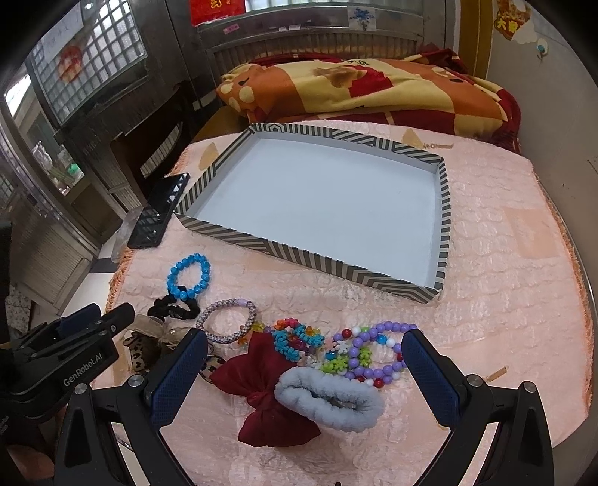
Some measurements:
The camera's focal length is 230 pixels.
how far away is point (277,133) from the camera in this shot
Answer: ~13.7 in
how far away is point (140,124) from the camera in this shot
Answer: ~13.3 in
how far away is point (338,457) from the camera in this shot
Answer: ~5.9 in
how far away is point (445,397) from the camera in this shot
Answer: ~2.4 in
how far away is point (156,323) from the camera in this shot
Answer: ~8.3 in
